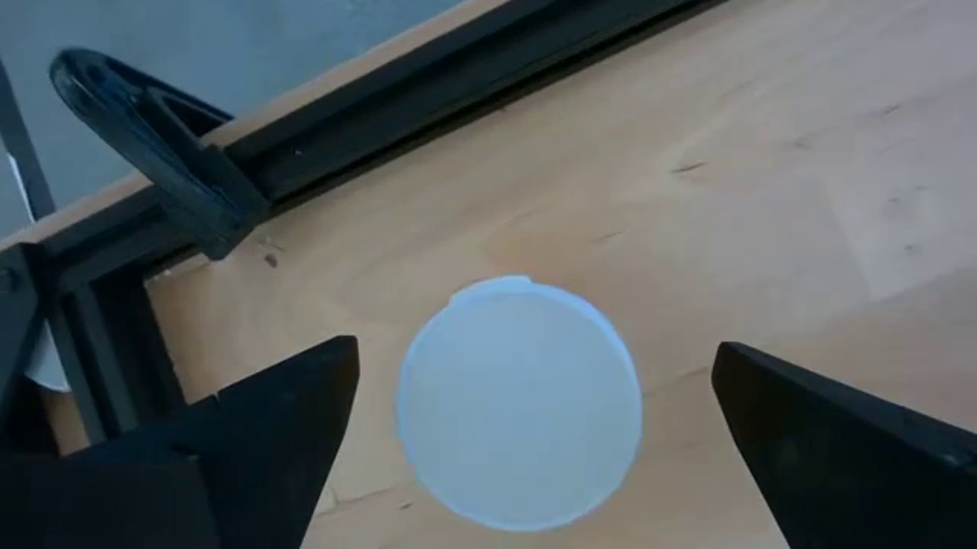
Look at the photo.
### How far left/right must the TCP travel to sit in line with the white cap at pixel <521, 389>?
0.2 inches left

